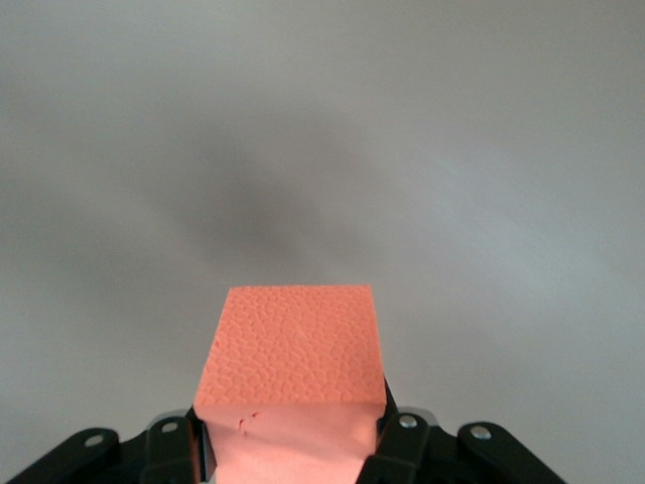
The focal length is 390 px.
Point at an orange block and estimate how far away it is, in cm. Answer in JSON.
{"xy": [289, 400], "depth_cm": 11.7}
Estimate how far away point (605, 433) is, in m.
0.343
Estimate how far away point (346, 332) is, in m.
0.143
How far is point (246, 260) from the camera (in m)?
0.354
